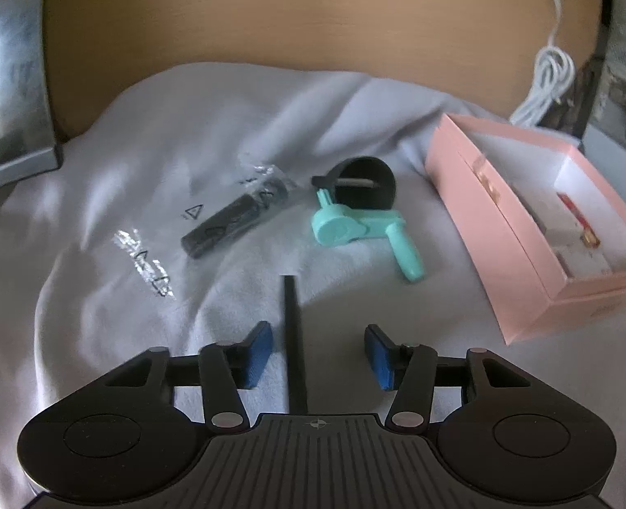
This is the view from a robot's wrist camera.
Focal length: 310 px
What's the z-distance of point (x=392, y=148) from the camera? Give it in meters. Leave out the unit.
0.281
What's the z-distance of point (x=527, y=100) from the camera? Give it in meters. Leave out the unit.
0.279
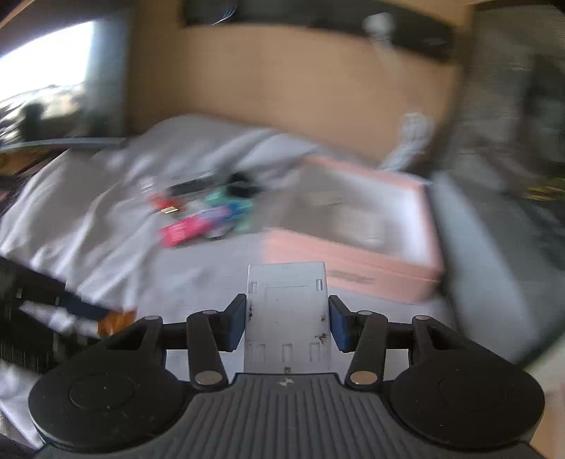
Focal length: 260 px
What's the z-distance of point (x=389, y=243) from the camera? Give it in meters. Leave out the unit.
0.364
What's the z-distance of point (x=466, y=230) from the camera? Give it in meters. Leave out the unit.
0.279
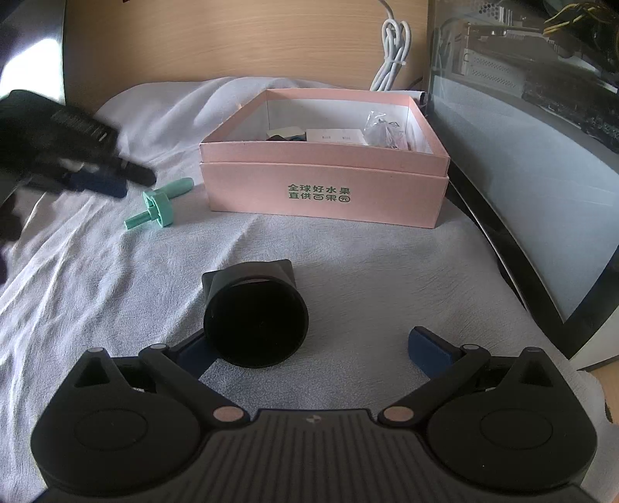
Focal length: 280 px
What's the z-distance of point (x=436, y=261) from the camera? Give it in meters. Leave out the unit.
0.195
What's the z-distance of point (x=193, y=101) from the camera? Give it in meters. Leave out the unit.
0.356
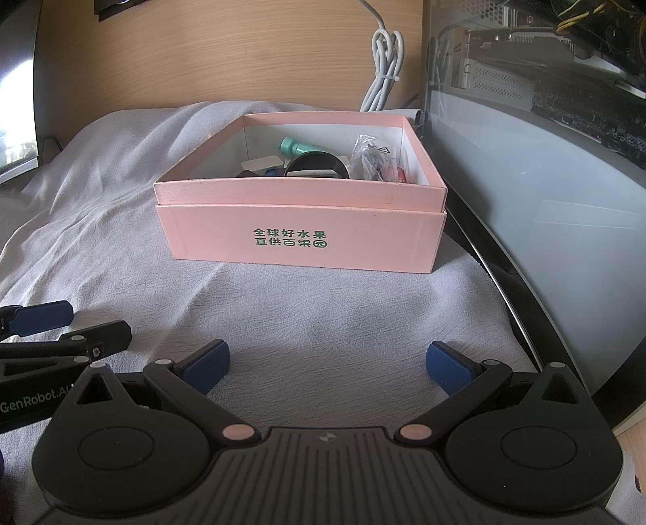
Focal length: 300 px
What's the z-distance of point (x=225, y=349) from the camera? Give it in meters. Leave out the unit.
0.135
What's the z-distance of point (x=95, y=123) from the camera? Give it in meters. Leave out the unit.
0.316
